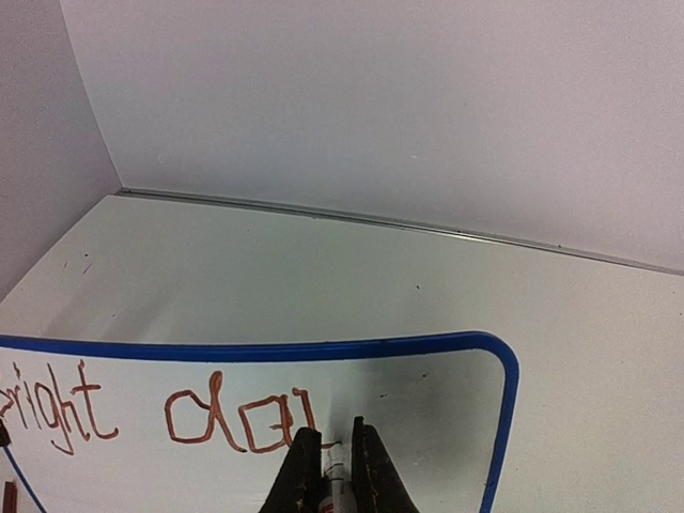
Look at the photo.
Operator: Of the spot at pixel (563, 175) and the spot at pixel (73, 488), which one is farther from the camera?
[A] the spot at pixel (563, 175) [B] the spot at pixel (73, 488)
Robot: [A]
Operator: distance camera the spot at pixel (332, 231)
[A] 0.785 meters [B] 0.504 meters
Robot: [B]
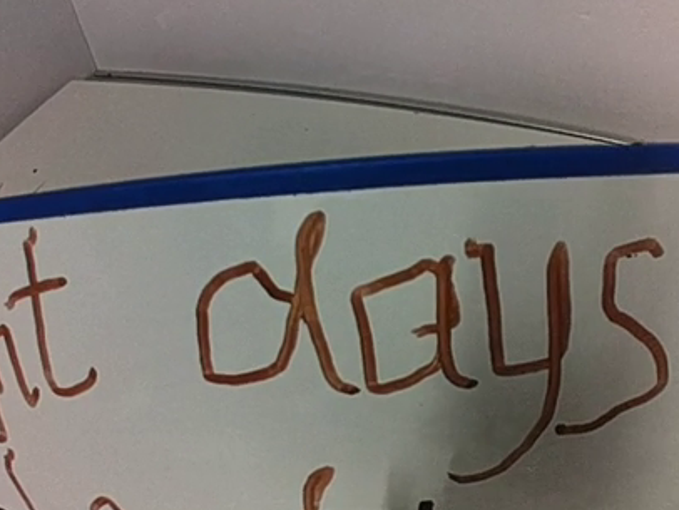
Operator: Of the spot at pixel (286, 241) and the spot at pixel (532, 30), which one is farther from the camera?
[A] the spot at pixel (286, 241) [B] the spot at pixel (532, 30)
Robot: [B]
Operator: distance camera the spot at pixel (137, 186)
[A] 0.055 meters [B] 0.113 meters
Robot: [B]
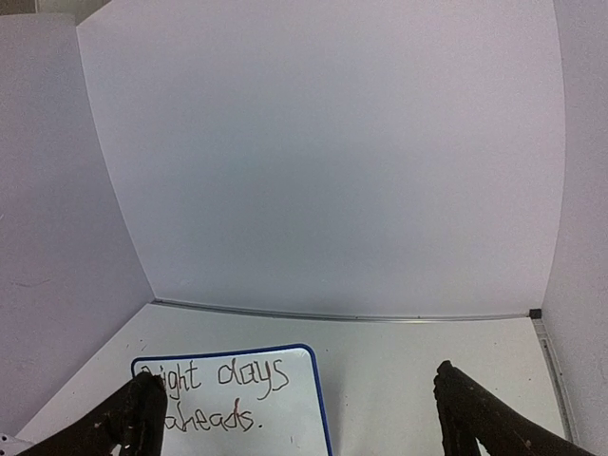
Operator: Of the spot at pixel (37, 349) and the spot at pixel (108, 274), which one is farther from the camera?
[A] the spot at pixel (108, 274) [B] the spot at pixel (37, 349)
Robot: [A]
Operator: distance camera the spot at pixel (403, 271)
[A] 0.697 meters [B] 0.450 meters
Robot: [A]
